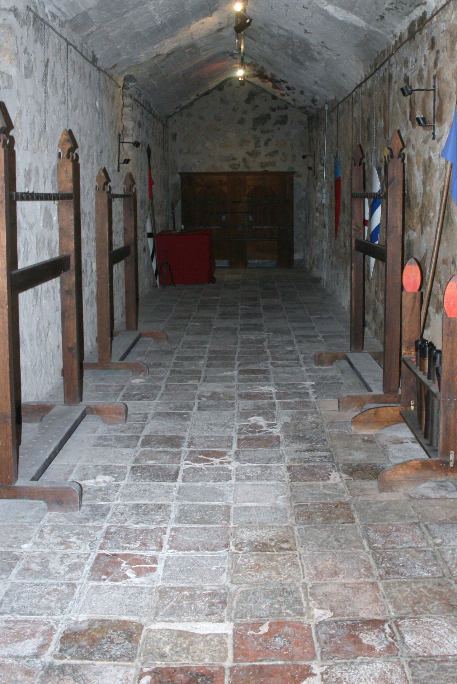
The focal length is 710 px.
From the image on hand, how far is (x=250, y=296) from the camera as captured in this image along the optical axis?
333 inches

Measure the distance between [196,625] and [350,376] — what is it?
2.88 metres

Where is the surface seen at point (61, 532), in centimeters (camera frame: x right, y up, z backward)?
(-62, -71, -274)

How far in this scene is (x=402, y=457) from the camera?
3.42 meters

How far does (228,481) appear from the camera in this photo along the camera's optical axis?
3.20 metres

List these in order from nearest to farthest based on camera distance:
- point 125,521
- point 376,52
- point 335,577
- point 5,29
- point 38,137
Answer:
point 335,577, point 125,521, point 5,29, point 38,137, point 376,52

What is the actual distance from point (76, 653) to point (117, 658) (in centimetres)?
12

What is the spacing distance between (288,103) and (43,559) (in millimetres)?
10035

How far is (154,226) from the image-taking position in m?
10.5

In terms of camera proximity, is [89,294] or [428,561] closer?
[428,561]

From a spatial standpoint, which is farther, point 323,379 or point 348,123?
point 348,123

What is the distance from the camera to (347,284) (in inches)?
289

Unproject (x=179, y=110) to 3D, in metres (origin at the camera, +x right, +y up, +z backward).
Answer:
(-0.81, 3.79, -11.39)

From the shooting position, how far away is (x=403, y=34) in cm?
479

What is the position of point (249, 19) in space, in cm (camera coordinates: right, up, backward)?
(20, 319, -682)

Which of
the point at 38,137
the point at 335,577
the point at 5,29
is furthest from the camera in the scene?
the point at 38,137

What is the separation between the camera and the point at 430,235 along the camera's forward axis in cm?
418

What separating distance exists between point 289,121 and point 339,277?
181 inches

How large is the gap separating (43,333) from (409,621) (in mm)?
2972

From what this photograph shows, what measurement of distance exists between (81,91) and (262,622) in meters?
4.55

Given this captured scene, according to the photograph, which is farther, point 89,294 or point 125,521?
point 89,294

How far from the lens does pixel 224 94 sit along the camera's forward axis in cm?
1140

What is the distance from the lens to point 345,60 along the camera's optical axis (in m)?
6.45
